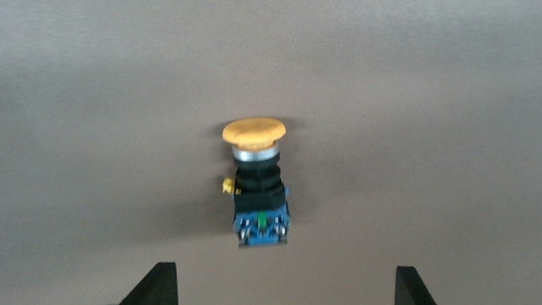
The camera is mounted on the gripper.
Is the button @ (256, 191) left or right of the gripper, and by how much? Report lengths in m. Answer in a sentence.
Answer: The left/right displacement of the button @ (256, 191) relative to the tool tip is 0.023 meters left.
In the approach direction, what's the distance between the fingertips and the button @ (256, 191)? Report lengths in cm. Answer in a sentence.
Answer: To be level with the button @ (256, 191), the gripper must still advance 7.1 centimeters.
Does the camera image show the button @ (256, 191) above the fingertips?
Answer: Yes.
